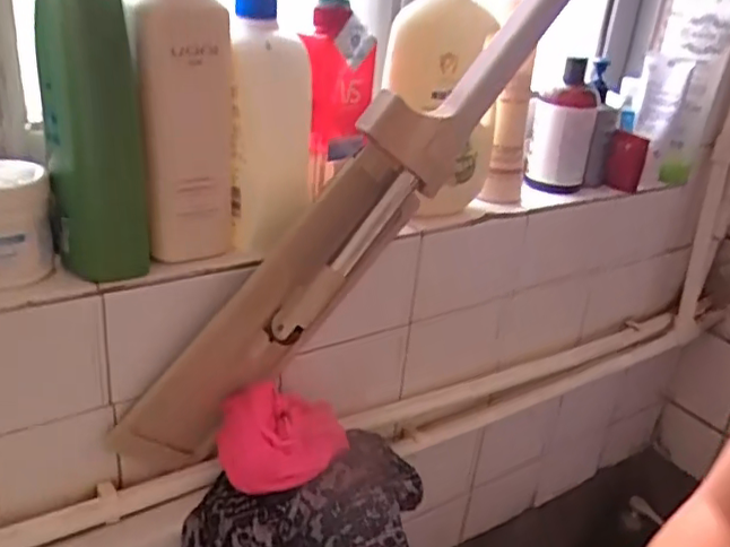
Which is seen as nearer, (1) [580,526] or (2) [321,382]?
(2) [321,382]

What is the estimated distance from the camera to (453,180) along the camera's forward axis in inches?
25.59

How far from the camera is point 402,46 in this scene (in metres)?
0.586

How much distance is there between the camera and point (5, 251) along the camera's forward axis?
1.525ft

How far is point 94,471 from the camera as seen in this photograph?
55.1 centimetres

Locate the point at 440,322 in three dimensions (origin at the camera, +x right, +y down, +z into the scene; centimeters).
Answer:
(8.0, 5.2, 72.6)

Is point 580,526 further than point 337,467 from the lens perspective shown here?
Yes

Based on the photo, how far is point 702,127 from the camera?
2.717ft

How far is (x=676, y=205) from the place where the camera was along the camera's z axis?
89.3cm

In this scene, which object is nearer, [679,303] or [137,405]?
[137,405]

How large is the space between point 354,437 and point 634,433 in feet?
2.224

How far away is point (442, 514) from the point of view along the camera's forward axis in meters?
0.900

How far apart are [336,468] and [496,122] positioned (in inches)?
14.34

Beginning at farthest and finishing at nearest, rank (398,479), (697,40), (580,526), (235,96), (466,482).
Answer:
(580,526) > (466,482) > (697,40) > (398,479) > (235,96)

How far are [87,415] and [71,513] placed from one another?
81 millimetres

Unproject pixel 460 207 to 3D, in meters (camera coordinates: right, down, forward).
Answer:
(0.097, -0.067, 0.692)

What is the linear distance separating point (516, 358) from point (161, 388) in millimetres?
438

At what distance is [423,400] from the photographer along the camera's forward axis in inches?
28.85

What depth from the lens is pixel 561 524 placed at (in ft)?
3.657

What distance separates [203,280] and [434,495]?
0.495 metres

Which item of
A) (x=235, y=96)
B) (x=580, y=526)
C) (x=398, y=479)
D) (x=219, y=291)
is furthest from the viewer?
(x=580, y=526)

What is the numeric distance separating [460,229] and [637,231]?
0.314 meters

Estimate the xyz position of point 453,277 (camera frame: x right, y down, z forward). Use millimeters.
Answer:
(92, 4, 708)
